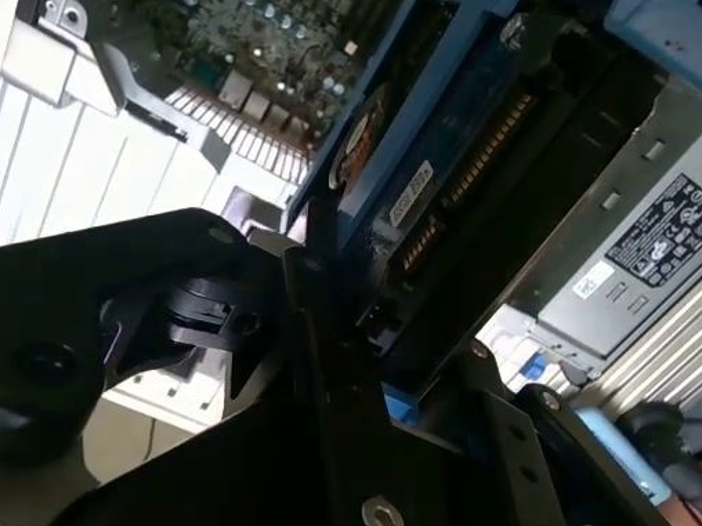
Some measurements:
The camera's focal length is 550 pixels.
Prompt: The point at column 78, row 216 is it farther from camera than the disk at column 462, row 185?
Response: Yes

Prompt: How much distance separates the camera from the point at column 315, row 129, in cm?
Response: 44.4 cm

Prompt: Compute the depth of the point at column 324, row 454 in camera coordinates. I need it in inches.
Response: 2.8 in

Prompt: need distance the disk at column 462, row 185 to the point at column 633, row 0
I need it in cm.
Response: 4.0 cm

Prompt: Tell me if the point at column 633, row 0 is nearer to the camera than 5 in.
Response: Yes

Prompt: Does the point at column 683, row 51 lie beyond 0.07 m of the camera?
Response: Yes

